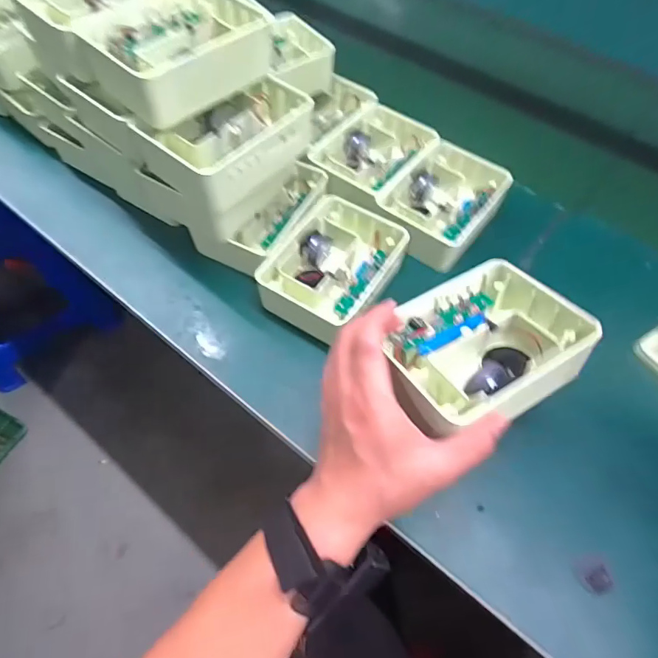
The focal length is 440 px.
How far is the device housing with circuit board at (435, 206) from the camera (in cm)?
52.3
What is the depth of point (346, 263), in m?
0.448
